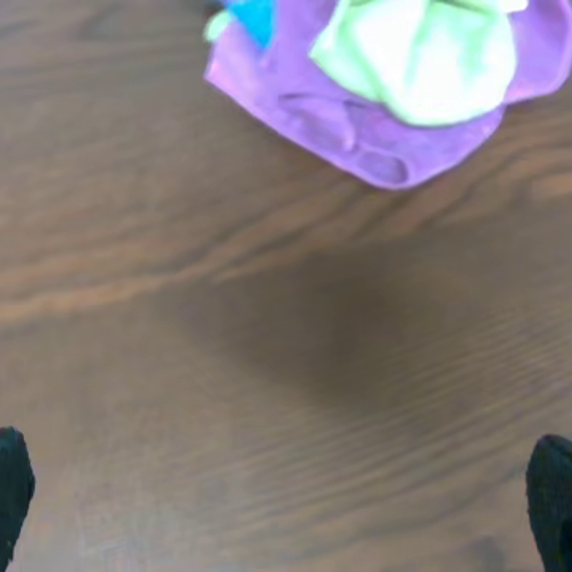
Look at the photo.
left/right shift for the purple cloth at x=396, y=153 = 0.08 m to the right.
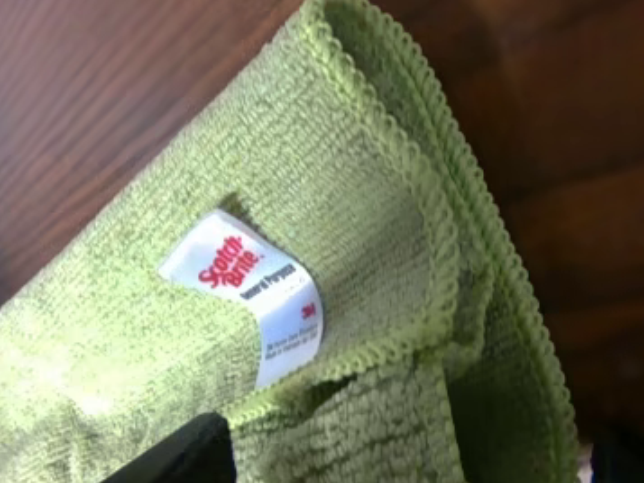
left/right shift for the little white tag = 0.04 m to the left.
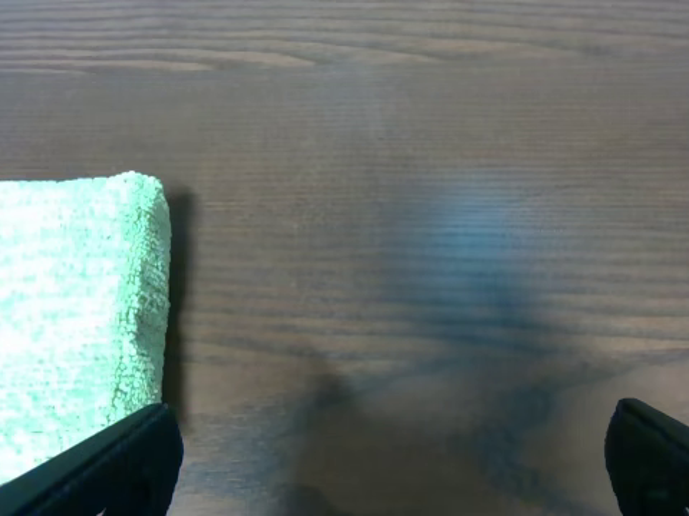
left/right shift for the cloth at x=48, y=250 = 0.12 m to the left.
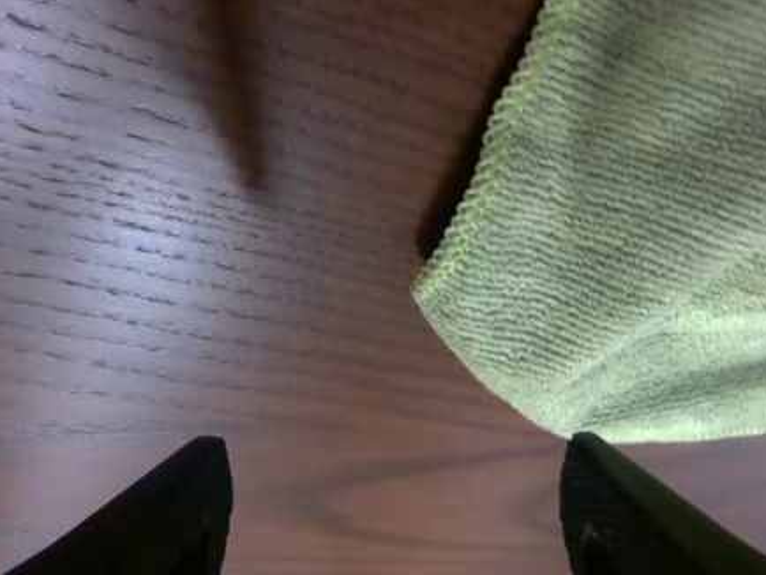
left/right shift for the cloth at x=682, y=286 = 0.08 m to the right.
